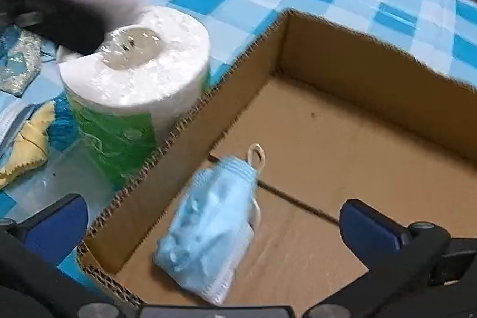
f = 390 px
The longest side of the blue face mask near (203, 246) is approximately 8.6 cm.
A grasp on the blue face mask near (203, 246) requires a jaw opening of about 5.0 cm.
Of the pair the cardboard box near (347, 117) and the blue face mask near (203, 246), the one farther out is the cardboard box.
